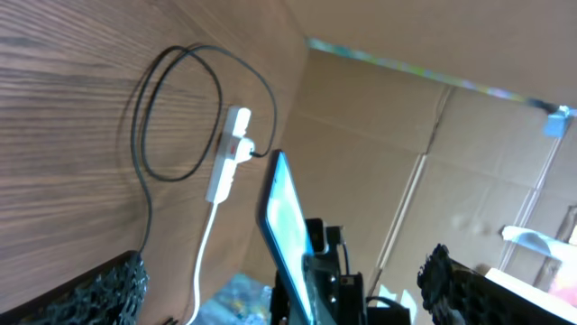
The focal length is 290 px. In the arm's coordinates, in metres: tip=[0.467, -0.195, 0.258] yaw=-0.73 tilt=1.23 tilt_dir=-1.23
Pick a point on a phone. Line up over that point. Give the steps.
Phone: at (281, 220)
Where the gripper would land: left of the picture
Gap right in the picture ≈ 0.054 m
Gap up in the picture ≈ -0.090 m
Picture right, in the arm's axes = (cos(yaw), sin(yaw)) = (cos(-0.73), sin(-0.73)) = (0.745, -0.667)
Picture up, in the arm's axes = (-sin(yaw), cos(yaw)) = (0.667, 0.745)
Move = gap right × picture right + gap up × picture up = 0.054 × (0.745, -0.667) + (-0.090) × (0.667, 0.745) = (-0.020, -0.103) m
New position = tip + move = (0.467, -0.195) + (-0.020, -0.103) = (0.447, -0.298) m
Length of the move = √((-0.020)² + (-0.103)²) = 0.105 m
Lined up before moving (within 0.02 m)? 0.105 ≥ 0.02, so no
